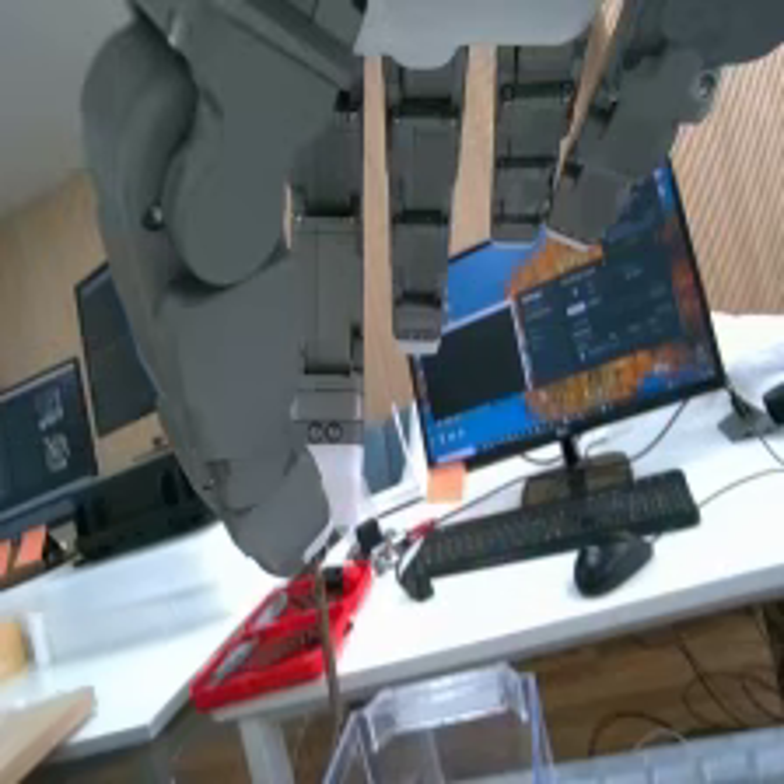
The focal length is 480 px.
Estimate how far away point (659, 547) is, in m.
0.603
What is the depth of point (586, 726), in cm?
149.4
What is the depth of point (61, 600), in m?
1.045
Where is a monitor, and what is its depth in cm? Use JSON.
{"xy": [551, 337], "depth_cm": 90.8}
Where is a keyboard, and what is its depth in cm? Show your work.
Position in the image: (663, 502)
Edge pixels: (422, 551), (689, 498)
Size in pixels = √((689 - 422)² + (551 - 498)²) = 272 px
Physical size ≈ 42.1 cm
Distance = focal length × physical size / size in pixels = 480 × 42.1 / 272 = 74.3 cm
